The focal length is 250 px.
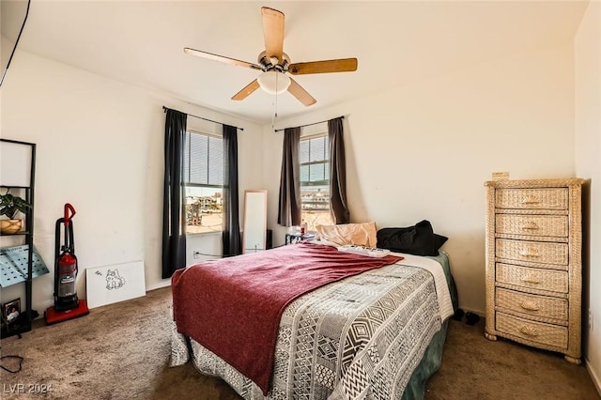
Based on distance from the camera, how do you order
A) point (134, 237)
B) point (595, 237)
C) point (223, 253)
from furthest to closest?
point (223, 253)
point (134, 237)
point (595, 237)

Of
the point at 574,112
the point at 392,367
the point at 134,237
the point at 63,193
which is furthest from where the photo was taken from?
the point at 134,237

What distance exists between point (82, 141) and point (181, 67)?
4.64 feet

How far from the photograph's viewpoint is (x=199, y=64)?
2.63m

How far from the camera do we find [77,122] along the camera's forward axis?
276cm

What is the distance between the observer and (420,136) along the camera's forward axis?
9.82 feet

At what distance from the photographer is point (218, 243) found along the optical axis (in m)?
4.07

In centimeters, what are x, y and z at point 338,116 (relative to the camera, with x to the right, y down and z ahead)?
(57, -124, 369)

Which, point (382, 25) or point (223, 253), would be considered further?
point (223, 253)

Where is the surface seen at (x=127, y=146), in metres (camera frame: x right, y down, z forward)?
(-2.19, -0.68, 3.13)

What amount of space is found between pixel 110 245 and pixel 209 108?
236 centimetres

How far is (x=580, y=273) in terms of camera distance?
1.81 m

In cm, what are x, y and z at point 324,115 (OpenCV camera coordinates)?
(38, -134, 389)

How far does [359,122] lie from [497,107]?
5.06 feet

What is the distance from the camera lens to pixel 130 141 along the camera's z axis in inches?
124

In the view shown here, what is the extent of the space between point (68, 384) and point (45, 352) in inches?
23.1

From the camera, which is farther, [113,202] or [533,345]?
[113,202]

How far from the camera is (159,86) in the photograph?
3199 mm

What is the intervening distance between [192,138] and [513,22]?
12.6 ft

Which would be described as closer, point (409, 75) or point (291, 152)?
point (409, 75)

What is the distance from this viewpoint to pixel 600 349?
1581 mm

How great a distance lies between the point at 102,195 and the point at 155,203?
22.7 inches

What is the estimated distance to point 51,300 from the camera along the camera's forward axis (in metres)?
2.61
